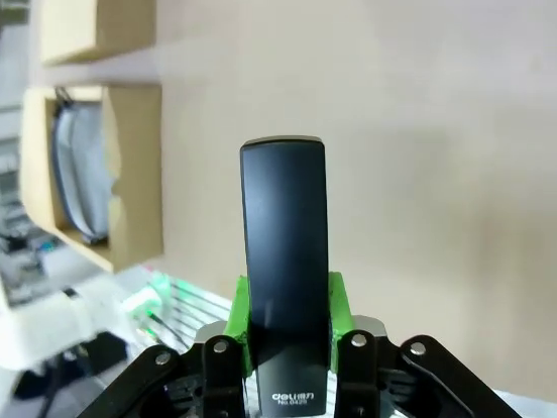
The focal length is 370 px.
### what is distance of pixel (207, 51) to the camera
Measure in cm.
approximately 38.0 centimetres

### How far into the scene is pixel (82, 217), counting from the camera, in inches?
approximately 18.8 inches

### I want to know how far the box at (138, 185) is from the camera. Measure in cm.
approximately 43.8 centimetres

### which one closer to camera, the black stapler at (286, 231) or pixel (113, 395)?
pixel (113, 395)

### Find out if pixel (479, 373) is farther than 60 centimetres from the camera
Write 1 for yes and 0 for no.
0

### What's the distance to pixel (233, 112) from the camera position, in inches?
approximately 15.0 inches

